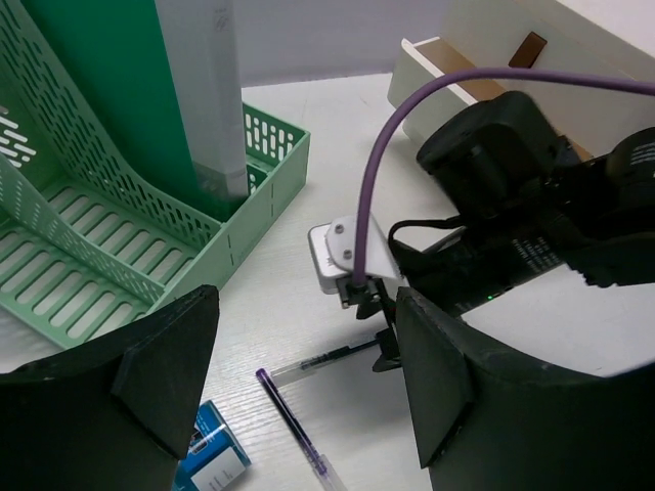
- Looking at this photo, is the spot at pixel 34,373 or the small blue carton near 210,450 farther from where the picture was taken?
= small blue carton near 210,450
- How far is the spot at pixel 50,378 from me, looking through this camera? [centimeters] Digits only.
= 6.2
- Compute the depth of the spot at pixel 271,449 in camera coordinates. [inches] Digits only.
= 14.3
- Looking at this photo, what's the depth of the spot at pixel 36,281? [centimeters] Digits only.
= 42.3
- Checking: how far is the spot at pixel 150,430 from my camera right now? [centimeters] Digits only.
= 9.2
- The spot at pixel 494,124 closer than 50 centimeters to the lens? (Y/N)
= Y
